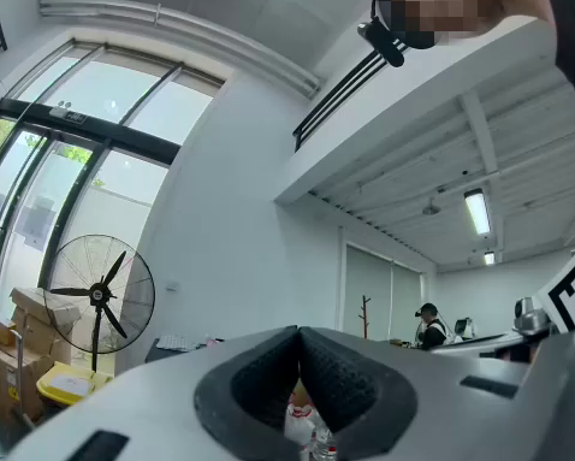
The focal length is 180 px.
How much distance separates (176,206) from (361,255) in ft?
9.379

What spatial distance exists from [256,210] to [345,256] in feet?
5.027

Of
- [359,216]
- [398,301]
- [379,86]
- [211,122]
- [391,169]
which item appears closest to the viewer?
[379,86]

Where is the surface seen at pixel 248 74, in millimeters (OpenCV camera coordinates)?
(-737, -2830, 2679)

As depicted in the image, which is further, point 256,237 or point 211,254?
point 256,237

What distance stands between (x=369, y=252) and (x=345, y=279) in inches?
30.75

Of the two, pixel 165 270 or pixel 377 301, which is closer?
pixel 165 270

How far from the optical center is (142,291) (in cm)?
123.7

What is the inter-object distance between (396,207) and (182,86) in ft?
13.305

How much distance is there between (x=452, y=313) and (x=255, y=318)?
5.691 meters

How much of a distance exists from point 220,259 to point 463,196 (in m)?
3.135

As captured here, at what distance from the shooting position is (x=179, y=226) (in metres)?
1.653

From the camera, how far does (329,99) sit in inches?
85.34

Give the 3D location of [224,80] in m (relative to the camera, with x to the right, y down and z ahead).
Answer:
(-1.235, -2.874, 2.823)

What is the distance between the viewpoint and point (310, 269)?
91.42 inches

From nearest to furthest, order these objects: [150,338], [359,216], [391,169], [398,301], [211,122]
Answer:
[150,338] < [391,169] < [211,122] < [359,216] < [398,301]

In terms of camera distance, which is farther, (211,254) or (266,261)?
(266,261)

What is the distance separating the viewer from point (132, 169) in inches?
71.90

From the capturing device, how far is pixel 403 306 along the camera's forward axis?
3505 millimetres

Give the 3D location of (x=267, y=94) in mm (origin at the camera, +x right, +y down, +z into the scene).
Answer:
(-370, -2385, 2760)

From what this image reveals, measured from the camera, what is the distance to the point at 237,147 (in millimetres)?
2204

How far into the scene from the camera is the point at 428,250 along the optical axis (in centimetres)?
373.6

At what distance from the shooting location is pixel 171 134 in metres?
2.134
